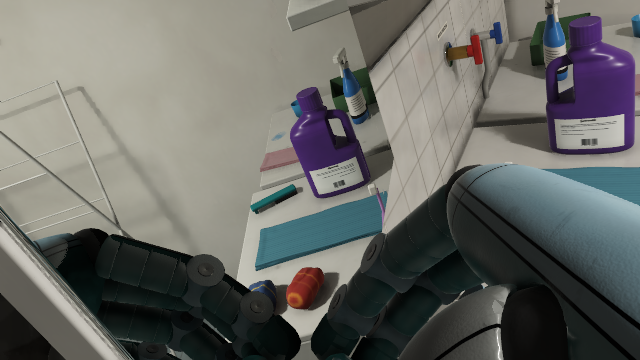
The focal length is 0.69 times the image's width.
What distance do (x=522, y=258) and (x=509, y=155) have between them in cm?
109.0

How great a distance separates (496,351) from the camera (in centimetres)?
7.9

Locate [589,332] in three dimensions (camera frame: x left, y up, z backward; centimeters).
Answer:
(-4.1, -2.3, -6.8)

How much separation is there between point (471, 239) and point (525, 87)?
4.592ft

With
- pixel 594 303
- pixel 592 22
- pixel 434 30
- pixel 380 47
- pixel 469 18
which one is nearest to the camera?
pixel 594 303

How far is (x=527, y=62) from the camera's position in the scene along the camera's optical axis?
149.0cm

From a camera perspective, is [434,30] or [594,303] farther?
[434,30]

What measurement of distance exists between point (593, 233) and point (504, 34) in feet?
5.808

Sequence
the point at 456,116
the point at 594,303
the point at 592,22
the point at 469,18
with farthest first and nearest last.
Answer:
the point at 469,18 → the point at 456,116 → the point at 592,22 → the point at 594,303

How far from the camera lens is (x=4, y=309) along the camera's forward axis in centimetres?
29.0

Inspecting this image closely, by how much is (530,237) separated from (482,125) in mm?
1273

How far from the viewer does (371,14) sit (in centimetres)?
77.7

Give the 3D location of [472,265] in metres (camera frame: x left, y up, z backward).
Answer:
(-0.040, -0.022, -0.117)

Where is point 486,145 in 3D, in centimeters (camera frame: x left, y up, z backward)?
(-43.2, 8.9, -116.4)

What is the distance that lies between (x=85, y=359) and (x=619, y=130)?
1.080 meters

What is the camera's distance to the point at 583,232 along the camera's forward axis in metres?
0.082

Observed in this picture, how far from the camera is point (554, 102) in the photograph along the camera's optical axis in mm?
990

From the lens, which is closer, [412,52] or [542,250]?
[542,250]

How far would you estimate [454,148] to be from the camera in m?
1.135

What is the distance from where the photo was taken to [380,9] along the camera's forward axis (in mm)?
806

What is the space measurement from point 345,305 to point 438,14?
0.994 metres

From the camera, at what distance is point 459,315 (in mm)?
89

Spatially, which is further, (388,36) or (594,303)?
(388,36)
